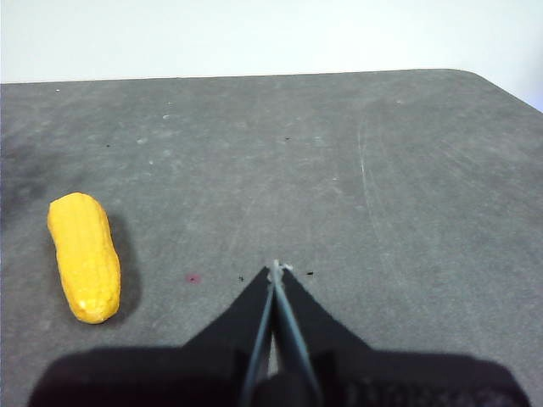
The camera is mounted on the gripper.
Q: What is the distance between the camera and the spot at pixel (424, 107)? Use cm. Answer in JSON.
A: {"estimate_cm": 58.4}
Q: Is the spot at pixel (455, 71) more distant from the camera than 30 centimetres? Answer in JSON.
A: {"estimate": true}
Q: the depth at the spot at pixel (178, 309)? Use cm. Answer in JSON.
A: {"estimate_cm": 26.9}
